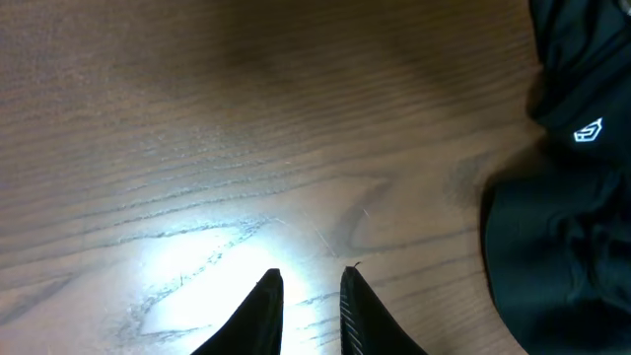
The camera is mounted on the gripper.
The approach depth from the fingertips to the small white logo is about fourteen centimetres.
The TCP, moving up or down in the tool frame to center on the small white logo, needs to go one centimetre up.
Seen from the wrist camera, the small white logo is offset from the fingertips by nineteen centimetres to the right.
